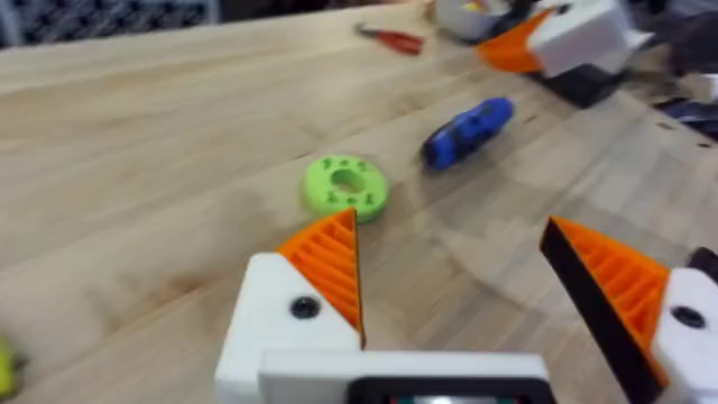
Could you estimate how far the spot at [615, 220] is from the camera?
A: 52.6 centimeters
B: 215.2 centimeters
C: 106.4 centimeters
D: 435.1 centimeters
A

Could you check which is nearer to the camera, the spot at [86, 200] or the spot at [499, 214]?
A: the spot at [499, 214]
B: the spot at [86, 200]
B

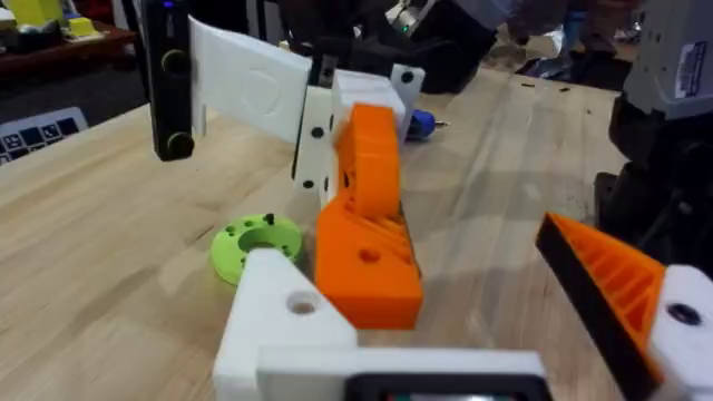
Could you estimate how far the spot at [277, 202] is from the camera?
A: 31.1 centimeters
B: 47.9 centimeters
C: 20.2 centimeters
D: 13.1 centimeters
B

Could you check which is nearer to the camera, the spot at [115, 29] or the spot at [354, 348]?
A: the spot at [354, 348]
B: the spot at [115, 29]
A

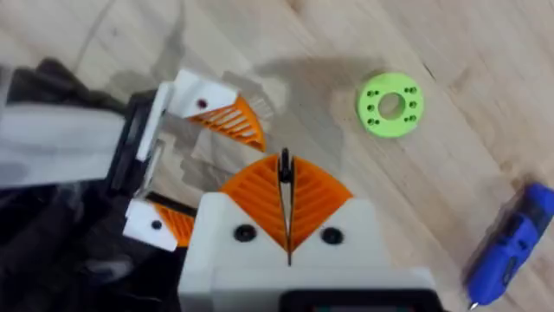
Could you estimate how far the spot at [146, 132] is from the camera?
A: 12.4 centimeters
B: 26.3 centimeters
B

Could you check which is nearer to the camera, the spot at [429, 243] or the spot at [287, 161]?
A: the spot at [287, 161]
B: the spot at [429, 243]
A

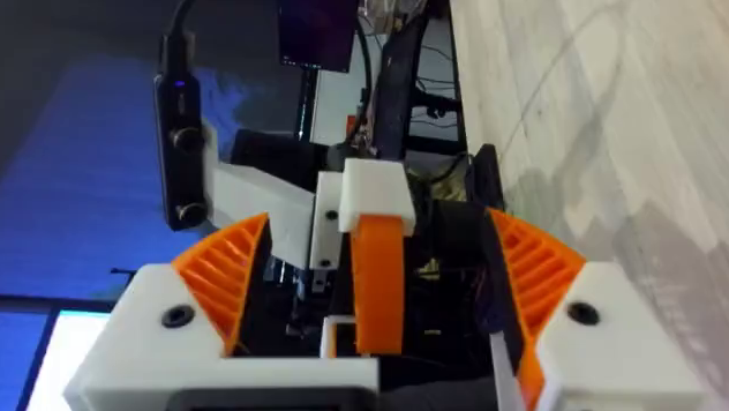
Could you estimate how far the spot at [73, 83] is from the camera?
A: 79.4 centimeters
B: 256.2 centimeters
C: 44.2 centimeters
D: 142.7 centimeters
B

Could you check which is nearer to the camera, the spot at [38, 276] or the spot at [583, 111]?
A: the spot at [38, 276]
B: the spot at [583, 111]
B

